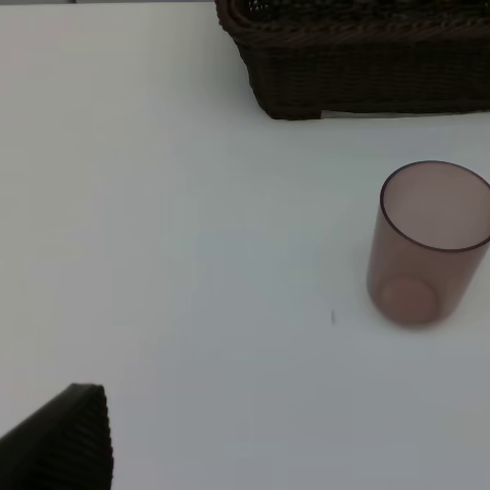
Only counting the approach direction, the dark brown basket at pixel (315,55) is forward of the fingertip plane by 0.385 meters.
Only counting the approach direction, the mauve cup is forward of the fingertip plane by 0.264 meters.
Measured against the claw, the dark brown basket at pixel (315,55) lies right.
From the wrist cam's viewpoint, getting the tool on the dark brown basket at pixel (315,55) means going up.
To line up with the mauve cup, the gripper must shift right.
